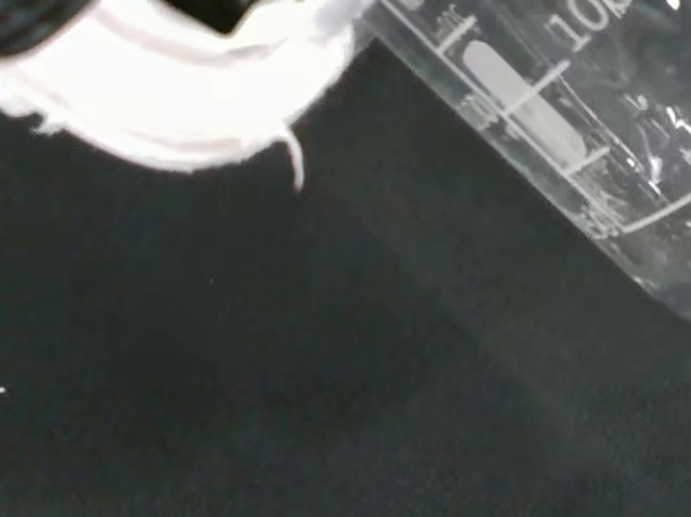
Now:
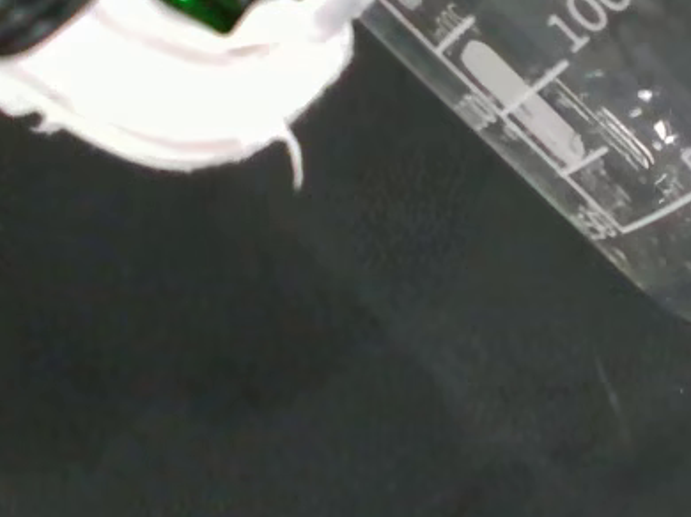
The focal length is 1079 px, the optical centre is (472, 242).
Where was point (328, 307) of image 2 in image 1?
[414, 316]
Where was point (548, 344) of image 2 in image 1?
[638, 350]
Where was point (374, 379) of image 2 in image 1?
[462, 390]
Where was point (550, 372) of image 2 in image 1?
[640, 380]
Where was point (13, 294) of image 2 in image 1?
[98, 309]
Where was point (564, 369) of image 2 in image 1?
[655, 376]
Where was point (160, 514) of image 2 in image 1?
out of view
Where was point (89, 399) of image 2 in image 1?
[176, 415]
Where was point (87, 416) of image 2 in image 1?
[175, 433]
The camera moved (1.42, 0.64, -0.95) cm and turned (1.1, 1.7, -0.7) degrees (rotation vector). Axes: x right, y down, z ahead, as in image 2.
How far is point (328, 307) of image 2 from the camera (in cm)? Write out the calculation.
Same point in image 1: (414, 316)
Lens distortion: small
With the camera's turn undone = (414, 316) rotated by (-1.1, -1.7, 0.7) degrees = (381, 336)
Disparity in x = 381 − 328 = 53 px
Pixels from centre = 381 − 472 = -91 px
Depth = (focal length × move right − pixels from centre × move ahead) ÷ disparity = (1079 × 1.42 − (-91) × (-0.95)) ÷ 53 = (1532.18 − 86.45) ÷ 53 = 1445.73 ÷ 53 = 27.3 cm
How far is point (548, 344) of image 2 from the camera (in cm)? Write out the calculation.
Same point in image 1: (638, 350)
Lens distortion: small
With the camera's turn undone = (638, 350) rotated by (-1.1, -1.7, 0.7) degrees = (604, 372)
Disparity in x = 604 − 548 = 56 px
Pixels from centre = 604 − 472 = 132 px
Depth = (focal length × move right − pixels from centre × move ahead) ÷ disparity = (1079 × 1.42 − 132 × (-0.95)) ÷ 56 = (1532.18 − (-125.4)) ÷ 56 = 1657.58 ÷ 56 = 29.6 cm
